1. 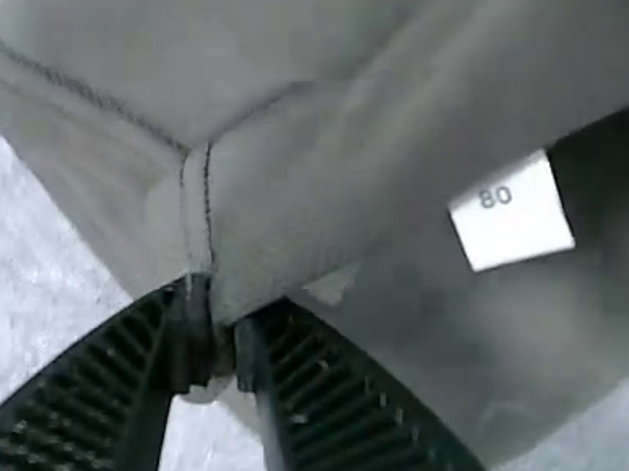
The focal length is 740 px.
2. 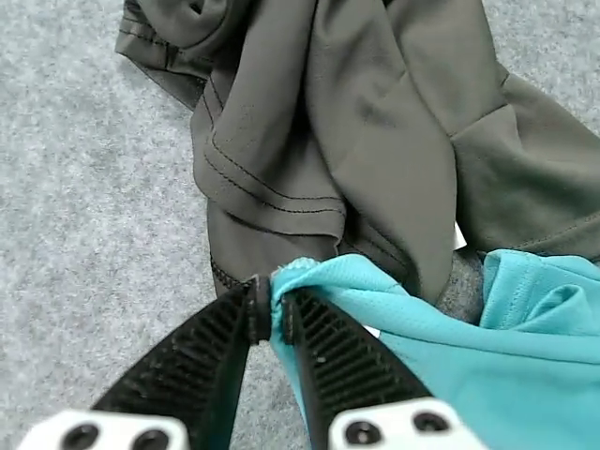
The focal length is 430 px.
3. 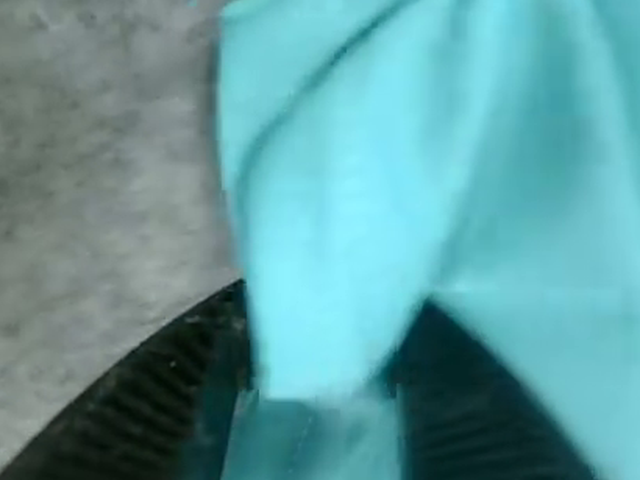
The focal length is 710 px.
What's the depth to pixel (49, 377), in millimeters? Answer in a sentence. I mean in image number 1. Judging by eye, pixel (49, 377) is 99 millimeters from the camera.
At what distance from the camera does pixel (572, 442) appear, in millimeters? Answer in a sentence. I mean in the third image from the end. The scene depth at pixel (572, 442) is 169 millimeters.
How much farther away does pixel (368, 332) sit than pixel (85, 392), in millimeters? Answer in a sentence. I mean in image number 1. The difference in camera distance, pixel (368, 332) minus pixel (85, 392), is 65 millimeters.
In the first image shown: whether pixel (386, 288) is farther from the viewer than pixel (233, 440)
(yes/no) No.
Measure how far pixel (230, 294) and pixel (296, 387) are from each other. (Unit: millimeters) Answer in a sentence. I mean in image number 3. The distance separating pixel (230, 294) and pixel (296, 387) is roughly 19 millimeters.
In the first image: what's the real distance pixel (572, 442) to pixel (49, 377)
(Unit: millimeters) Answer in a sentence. Taking depth into account, pixel (572, 442) and pixel (49, 377) are 117 millimeters apart.
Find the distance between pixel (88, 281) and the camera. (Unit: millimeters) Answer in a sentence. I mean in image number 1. Pixel (88, 281) lies at roughly 181 millimeters from the camera.
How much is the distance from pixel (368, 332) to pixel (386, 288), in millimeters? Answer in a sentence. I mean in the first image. distance from pixel (368, 332) to pixel (386, 288) is roughly 10 millimeters
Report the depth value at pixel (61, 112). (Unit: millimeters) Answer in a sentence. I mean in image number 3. The z-distance from the camera to pixel (61, 112) is 105 millimeters.
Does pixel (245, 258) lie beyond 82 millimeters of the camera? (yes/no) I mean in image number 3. Yes.
